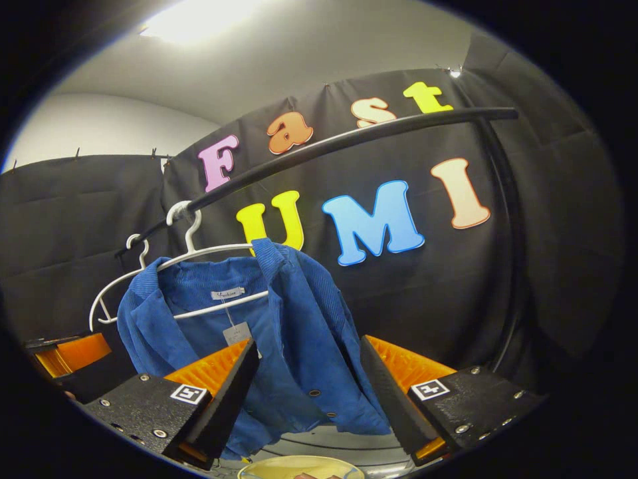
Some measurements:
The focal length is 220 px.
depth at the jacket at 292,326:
27.4 cm
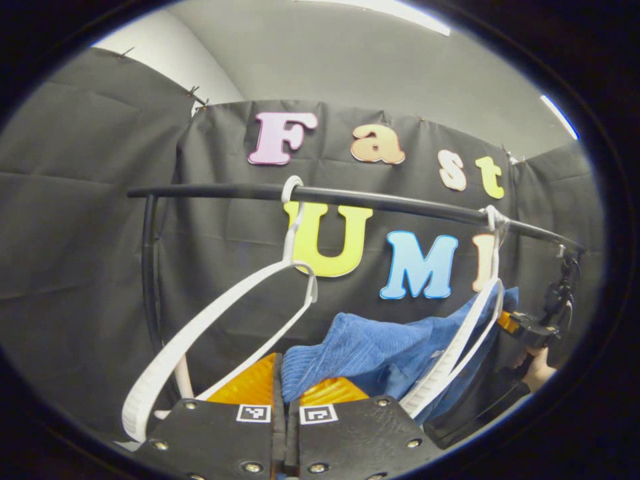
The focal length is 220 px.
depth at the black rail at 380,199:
20.6 cm
